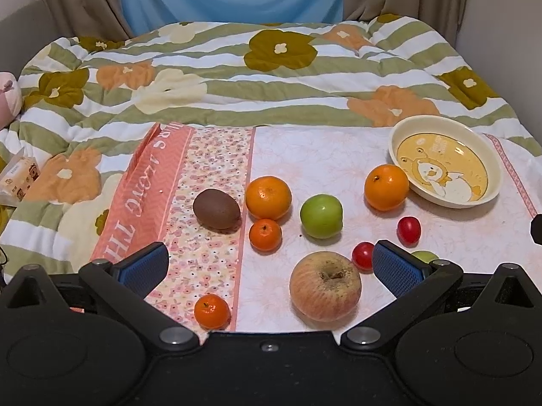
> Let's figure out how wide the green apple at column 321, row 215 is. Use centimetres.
5.0 cm
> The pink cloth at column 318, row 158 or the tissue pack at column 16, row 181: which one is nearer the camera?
The pink cloth
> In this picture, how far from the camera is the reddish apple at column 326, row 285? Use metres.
0.278 m
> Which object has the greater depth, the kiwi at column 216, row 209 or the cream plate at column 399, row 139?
The cream plate
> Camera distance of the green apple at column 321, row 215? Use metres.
0.360 m
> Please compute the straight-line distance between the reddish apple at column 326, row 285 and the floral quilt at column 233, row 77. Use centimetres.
86.1 cm
